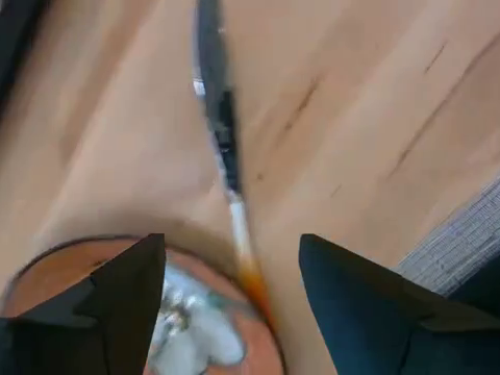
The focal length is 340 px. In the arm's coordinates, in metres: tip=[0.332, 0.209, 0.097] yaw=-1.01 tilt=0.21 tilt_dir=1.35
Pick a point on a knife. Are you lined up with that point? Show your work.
Knife: pixel (222, 166)
Going straight down, the gripper lands at: (243, 189)
Error right in the image: about -0.013 m
Error up in the image: about 0.014 m
Image right, in the arm's axes = (cos(yaw), sin(yaw)) = (cos(-1.01), sin(-1.01)) = (0.532, -0.847)
Image up, in the arm's axes = (-sin(yaw), cos(yaw)) = (0.847, 0.532)
Move = error right * image right + error up * image up = -0.013 * (0.532, -0.847) + 0.014 * (0.847, 0.532) = (0.005, 0.018) m
Goal = tip + move = (0.332, 0.209) + (0.005, 0.018) = (0.337, 0.227) m
Distance to move = sqrt(0.005^2 + 0.018^2) = 0.019 m
Lined up (within 0.02 m)? 0.019 < 0.02, so yes
